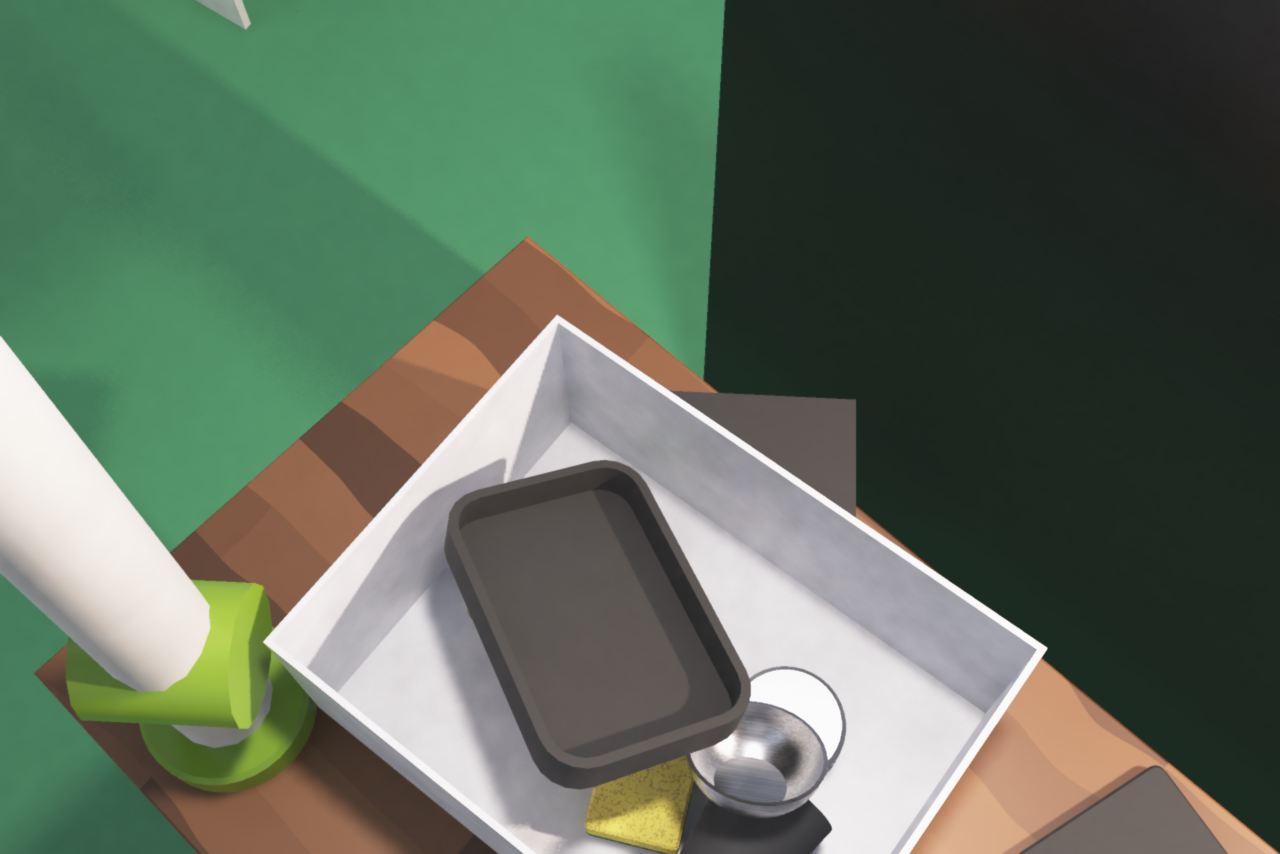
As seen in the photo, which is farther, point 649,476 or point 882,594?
point 649,476

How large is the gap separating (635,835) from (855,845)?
159 millimetres

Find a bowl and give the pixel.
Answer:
(762, 764)

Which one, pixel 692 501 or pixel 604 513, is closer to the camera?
pixel 604 513

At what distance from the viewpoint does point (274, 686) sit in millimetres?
1073

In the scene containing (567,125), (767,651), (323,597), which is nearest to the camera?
(323,597)

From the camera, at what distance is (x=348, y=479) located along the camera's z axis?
1179 millimetres

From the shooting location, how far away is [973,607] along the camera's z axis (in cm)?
95.3

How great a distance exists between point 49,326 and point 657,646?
1.59 meters

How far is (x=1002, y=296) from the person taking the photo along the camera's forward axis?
1.30 metres

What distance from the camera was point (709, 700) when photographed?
0.98 metres

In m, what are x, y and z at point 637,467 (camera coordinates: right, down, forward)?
(-0.002, 0.032, 1.173)

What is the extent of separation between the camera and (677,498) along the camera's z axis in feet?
3.82

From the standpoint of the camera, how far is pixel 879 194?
4.373 feet

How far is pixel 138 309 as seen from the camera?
89.62 inches

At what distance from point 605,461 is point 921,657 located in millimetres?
275

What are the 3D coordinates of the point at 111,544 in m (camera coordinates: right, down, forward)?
(-0.273, 0.061, 0.763)

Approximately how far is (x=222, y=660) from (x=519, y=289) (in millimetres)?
452
